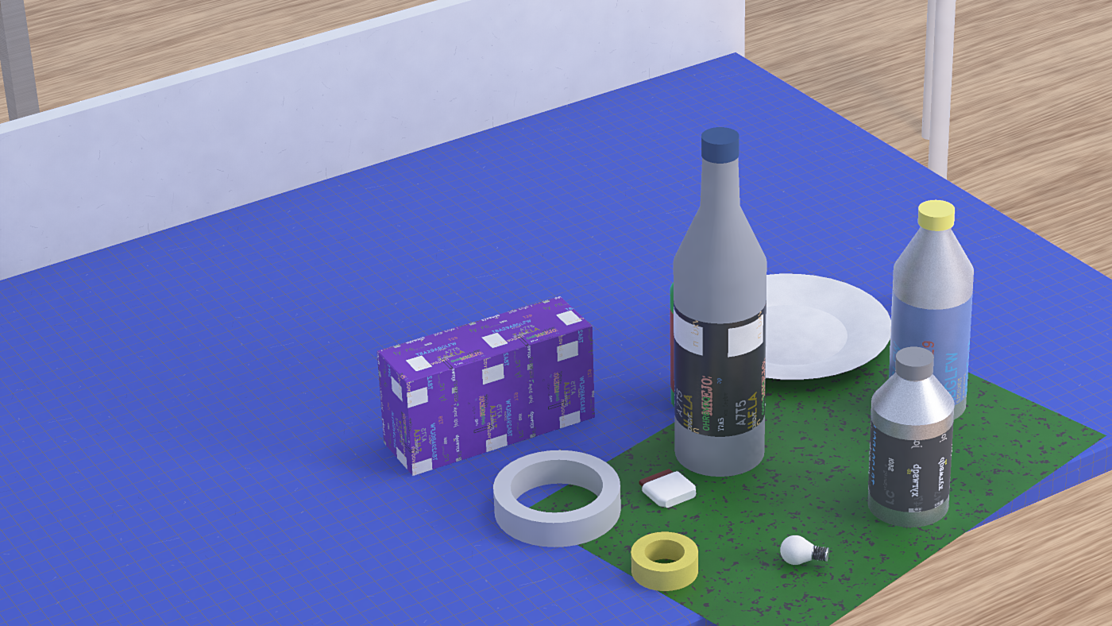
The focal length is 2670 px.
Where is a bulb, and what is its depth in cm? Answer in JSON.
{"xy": [801, 550], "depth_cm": 211.4}
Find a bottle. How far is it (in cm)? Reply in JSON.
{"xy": [935, 299], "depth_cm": 222.9}
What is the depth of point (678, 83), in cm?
287.4
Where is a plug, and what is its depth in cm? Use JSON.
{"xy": [668, 488], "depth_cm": 220.8}
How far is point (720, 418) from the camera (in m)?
2.206
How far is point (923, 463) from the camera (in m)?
2.134
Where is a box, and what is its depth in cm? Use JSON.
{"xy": [486, 384], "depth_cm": 224.4}
